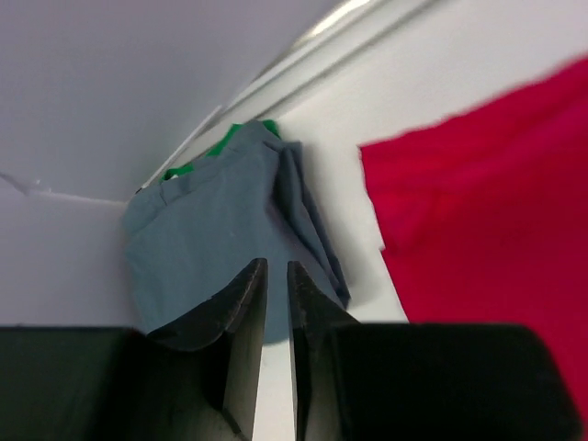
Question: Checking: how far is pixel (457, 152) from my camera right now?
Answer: approx. 11.8 inches

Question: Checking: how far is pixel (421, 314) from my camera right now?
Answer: approx. 12.5 inches

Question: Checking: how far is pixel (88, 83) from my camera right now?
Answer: approx. 12.3 inches

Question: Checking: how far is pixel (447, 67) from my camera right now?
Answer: approx. 12.2 inches

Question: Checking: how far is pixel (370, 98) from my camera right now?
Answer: approx. 13.5 inches

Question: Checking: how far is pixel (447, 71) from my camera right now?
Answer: approx. 12.2 inches

